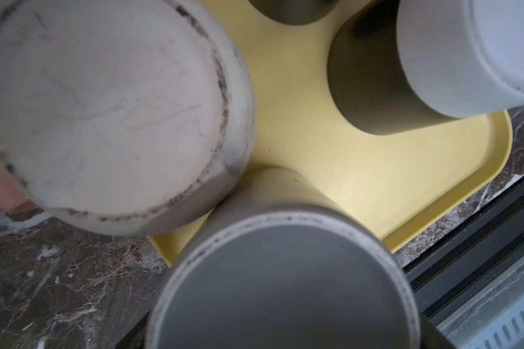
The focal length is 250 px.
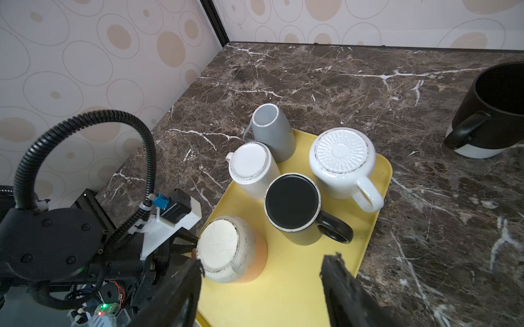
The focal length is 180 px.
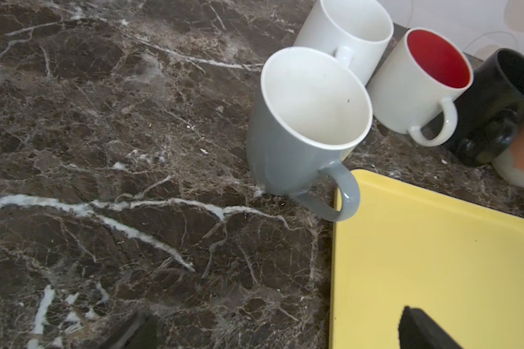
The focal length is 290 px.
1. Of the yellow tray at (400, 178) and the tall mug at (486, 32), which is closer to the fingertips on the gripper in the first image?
the tall mug
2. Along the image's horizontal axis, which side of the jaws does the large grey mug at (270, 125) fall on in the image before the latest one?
right
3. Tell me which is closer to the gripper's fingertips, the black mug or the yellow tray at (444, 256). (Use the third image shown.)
the yellow tray
